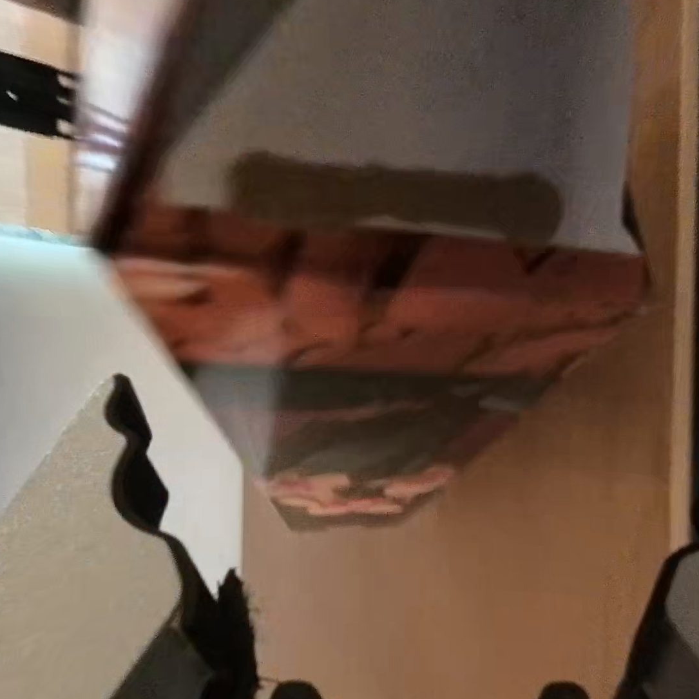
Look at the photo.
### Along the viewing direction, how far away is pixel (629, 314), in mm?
It's roughly 63 millimeters from the lens.

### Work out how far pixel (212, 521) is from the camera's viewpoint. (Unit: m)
Close to 0.704 meters.

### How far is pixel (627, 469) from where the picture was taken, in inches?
Roughly 6.8 inches.

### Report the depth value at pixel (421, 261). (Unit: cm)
Somewhere near 5.7 centimeters.

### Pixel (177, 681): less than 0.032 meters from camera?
No.

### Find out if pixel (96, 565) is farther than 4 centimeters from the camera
Yes.

